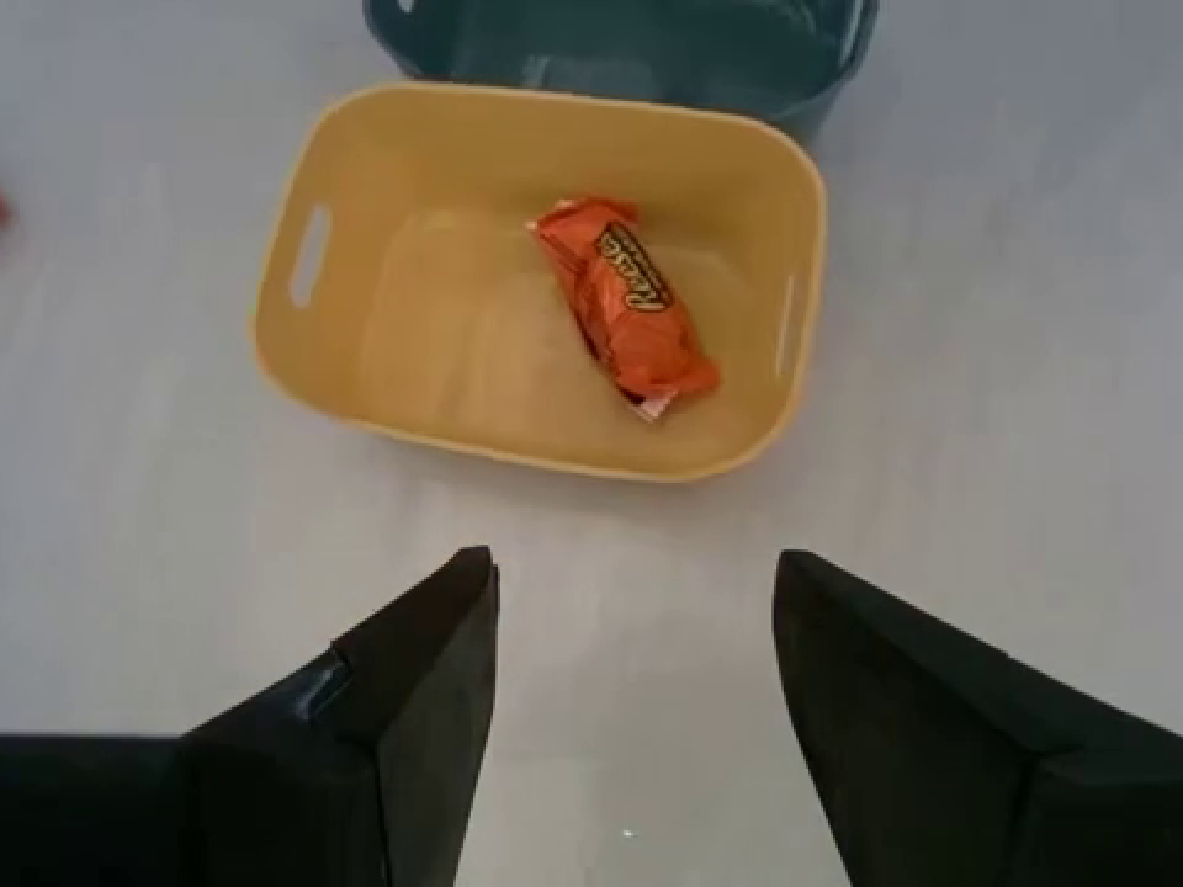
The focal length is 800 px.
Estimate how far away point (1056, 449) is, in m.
0.248
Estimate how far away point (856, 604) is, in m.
0.084
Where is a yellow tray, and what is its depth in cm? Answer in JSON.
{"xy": [538, 311], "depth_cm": 27.6}
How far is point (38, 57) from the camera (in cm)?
34.0
